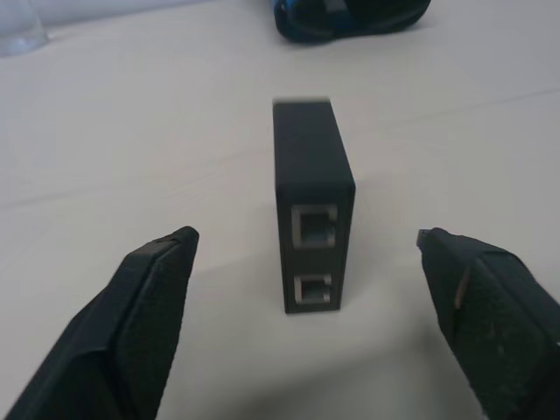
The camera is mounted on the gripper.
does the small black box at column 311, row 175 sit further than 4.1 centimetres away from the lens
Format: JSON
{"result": true}

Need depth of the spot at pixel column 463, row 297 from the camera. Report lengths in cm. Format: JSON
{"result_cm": 7.4}

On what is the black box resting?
A pale, off-white surface

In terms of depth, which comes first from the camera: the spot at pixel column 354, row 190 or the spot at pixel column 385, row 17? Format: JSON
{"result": "spot at pixel column 354, row 190"}

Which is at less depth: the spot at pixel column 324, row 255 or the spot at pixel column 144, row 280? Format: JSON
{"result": "spot at pixel column 144, row 280"}

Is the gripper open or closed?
Open

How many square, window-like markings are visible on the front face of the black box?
Two

